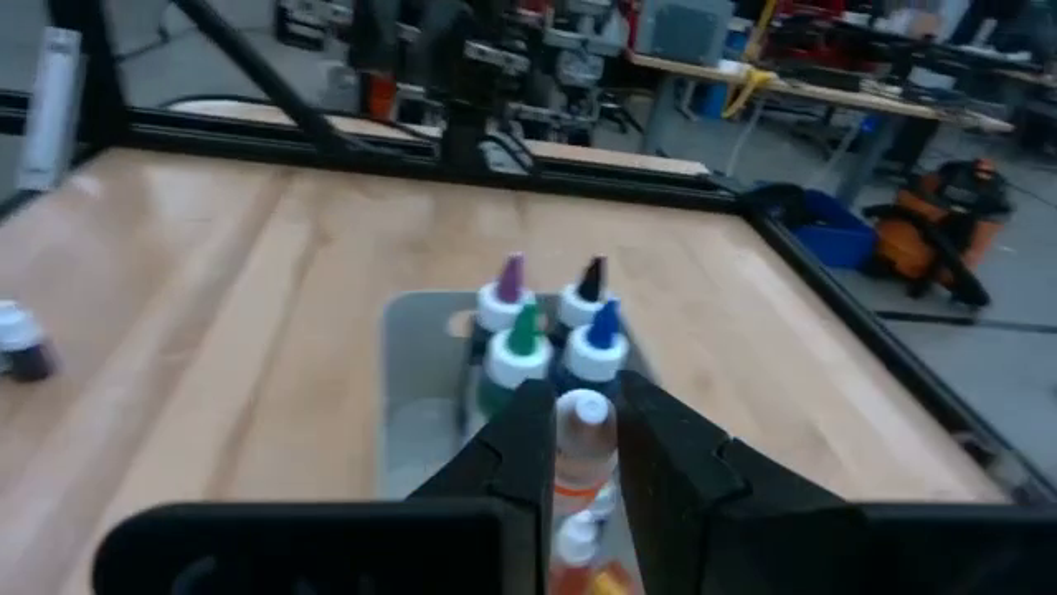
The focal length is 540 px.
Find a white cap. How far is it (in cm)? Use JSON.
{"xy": [592, 362], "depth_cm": 24.2}
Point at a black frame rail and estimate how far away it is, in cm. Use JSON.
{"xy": [116, 124], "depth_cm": 52.9}
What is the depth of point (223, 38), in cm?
50.1
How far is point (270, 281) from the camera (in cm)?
41.0
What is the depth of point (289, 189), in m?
0.535
